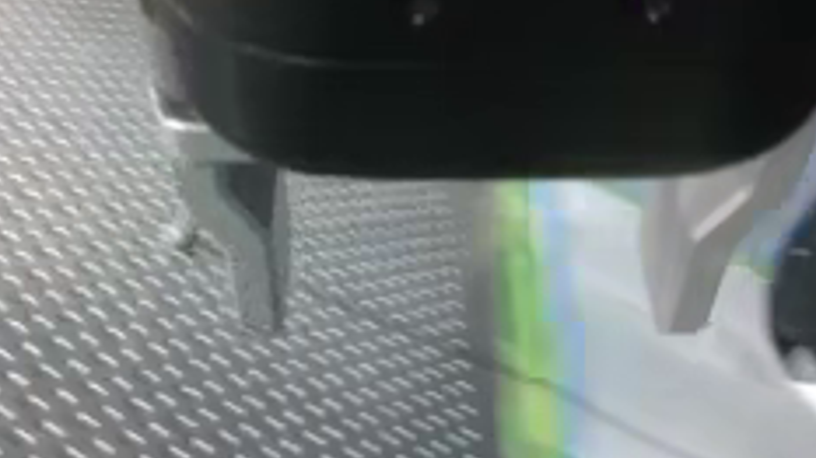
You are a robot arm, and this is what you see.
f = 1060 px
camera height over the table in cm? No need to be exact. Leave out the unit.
30
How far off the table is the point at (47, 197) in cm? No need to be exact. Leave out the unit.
0
